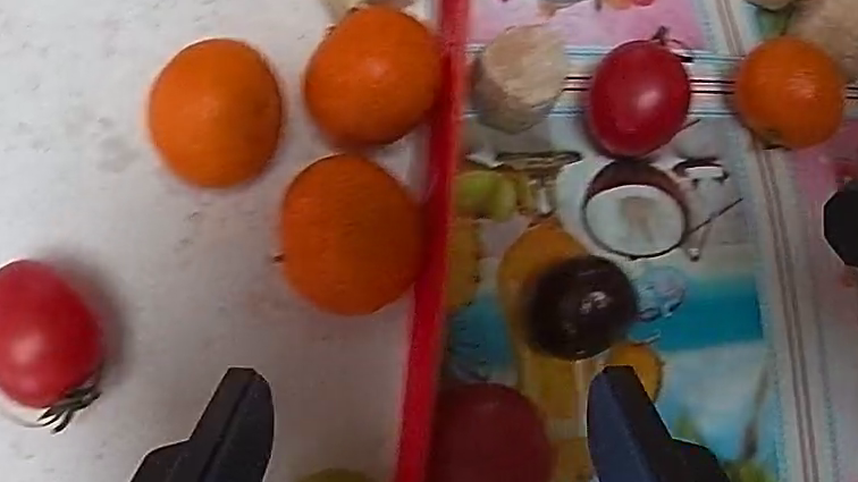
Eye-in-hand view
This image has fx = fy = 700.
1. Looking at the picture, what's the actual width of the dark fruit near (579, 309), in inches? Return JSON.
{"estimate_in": 1.1}
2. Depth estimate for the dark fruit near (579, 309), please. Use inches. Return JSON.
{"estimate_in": 6.3}
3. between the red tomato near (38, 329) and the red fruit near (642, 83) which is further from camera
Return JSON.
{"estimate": "red fruit"}
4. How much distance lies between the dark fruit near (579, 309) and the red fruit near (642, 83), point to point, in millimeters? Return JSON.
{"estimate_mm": 64}
